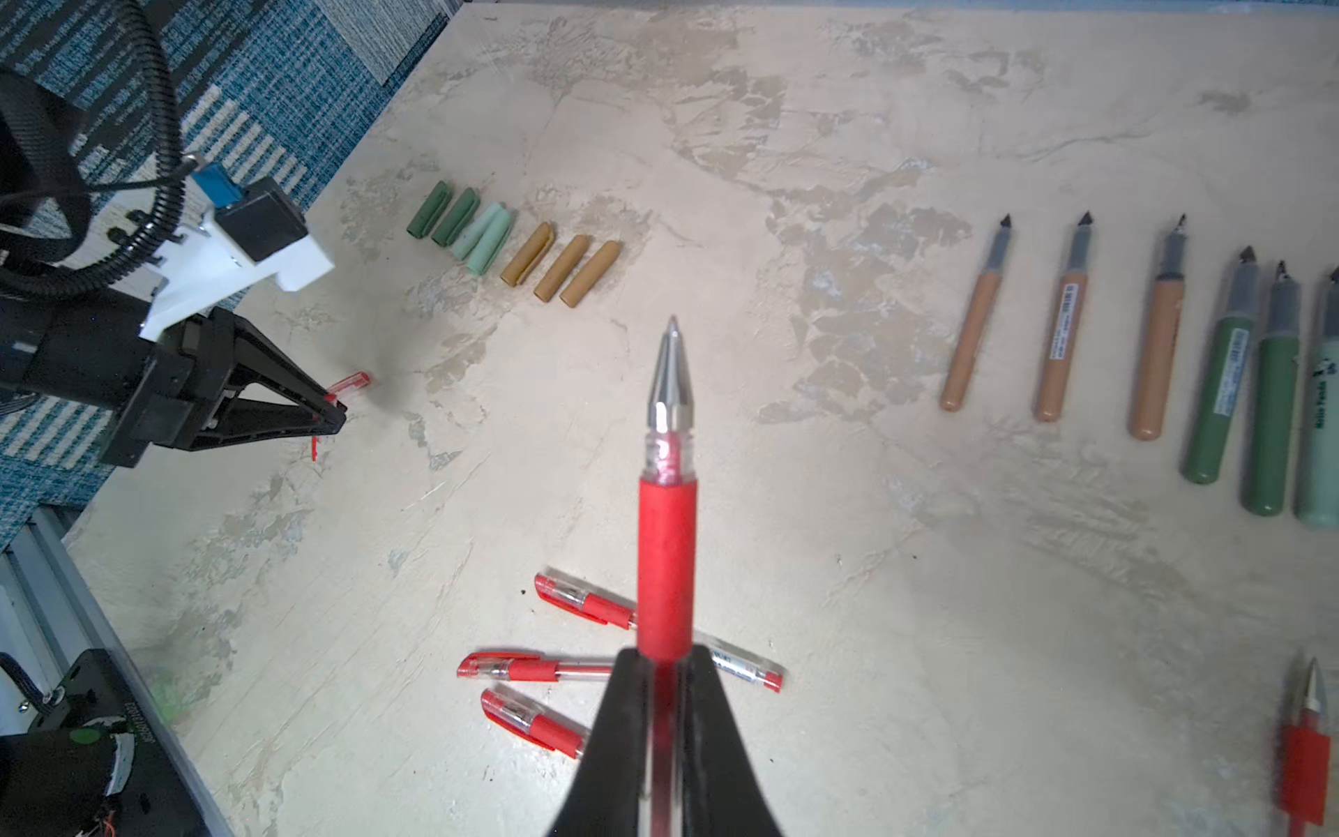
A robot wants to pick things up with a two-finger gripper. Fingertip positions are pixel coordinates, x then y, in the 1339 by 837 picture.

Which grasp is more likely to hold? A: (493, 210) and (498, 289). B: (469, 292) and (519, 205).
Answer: B

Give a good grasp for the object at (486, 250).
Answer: [[468, 291], [522, 206]]

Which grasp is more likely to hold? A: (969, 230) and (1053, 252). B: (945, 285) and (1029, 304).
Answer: B

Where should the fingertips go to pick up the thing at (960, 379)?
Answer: [[941, 289], [1027, 315]]

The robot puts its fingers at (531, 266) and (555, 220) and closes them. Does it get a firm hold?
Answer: No

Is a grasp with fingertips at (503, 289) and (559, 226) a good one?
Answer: Yes

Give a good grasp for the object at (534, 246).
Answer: [[499, 302], [563, 216]]

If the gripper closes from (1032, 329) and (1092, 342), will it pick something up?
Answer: Yes

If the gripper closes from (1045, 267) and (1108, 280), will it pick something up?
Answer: Yes

